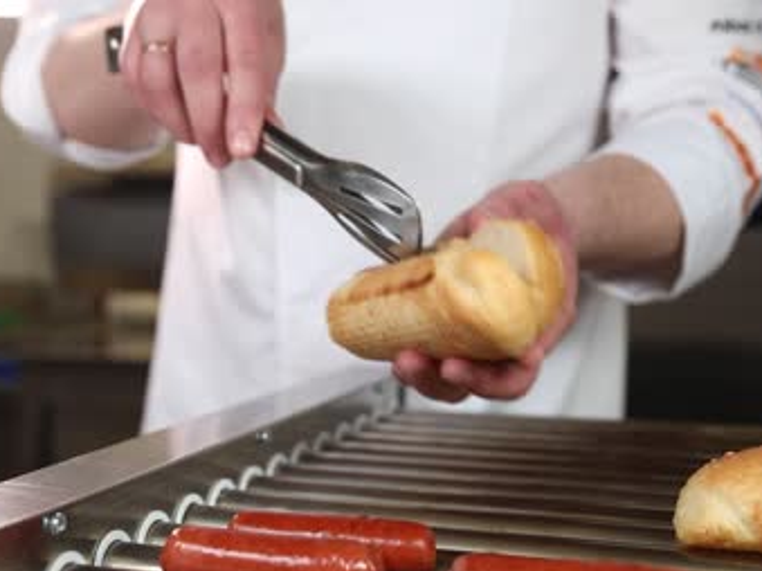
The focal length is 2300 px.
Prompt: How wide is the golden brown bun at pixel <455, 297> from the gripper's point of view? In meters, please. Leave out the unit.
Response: 0.06

